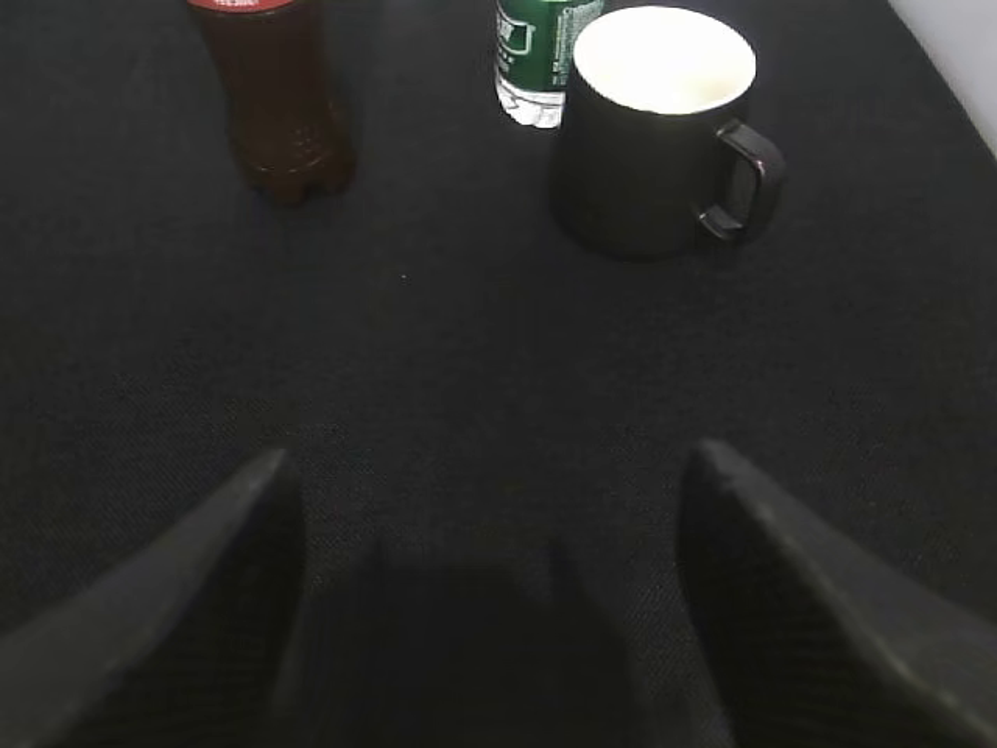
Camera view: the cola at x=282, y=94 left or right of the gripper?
Confirmed: left.
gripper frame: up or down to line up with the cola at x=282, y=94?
The gripper should go up.
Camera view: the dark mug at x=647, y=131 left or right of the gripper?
Confirmed: right.
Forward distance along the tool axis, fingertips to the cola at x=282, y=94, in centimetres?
It's 26.9 cm.
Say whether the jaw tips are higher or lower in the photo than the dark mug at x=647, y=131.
In the photo, the jaw tips appear lower than the dark mug at x=647, y=131.
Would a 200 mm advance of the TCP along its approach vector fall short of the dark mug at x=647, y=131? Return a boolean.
True
